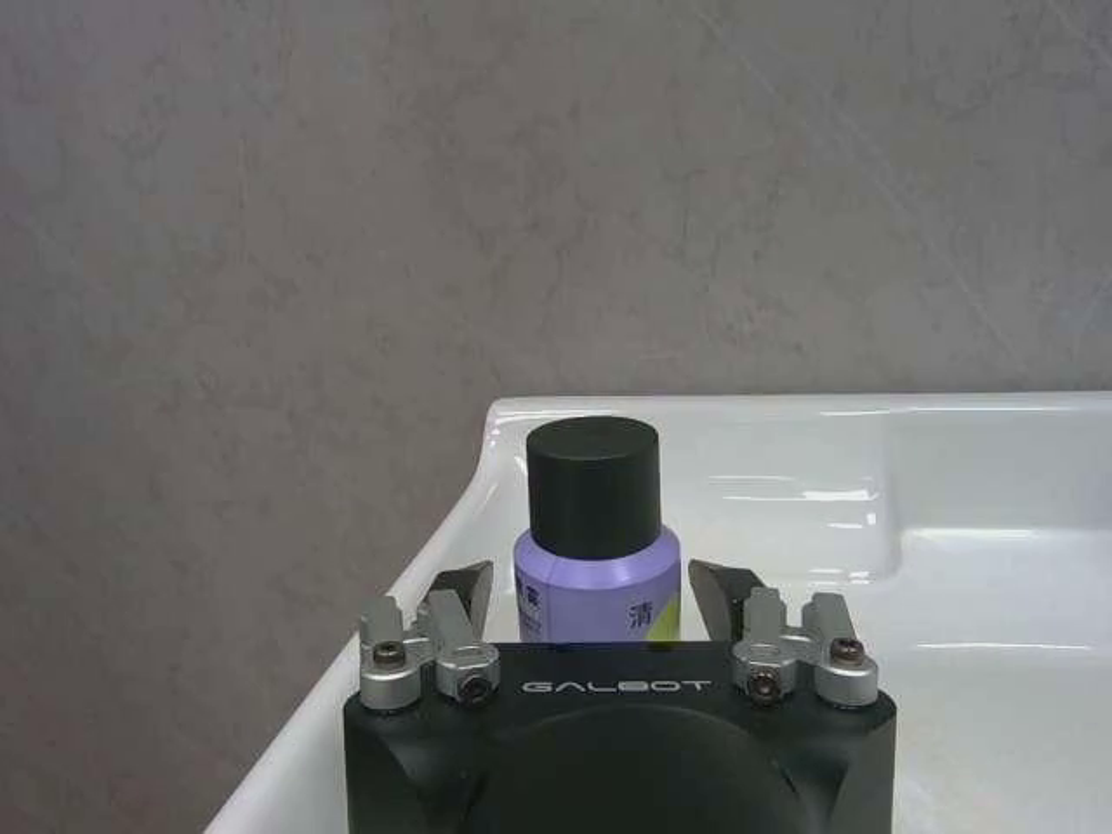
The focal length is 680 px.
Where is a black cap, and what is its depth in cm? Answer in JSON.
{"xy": [593, 464], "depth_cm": 15.9}
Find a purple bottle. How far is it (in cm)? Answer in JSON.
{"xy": [596, 556], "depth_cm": 16.6}
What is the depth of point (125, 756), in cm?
58.0
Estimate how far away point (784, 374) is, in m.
0.374
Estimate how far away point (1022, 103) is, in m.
0.316
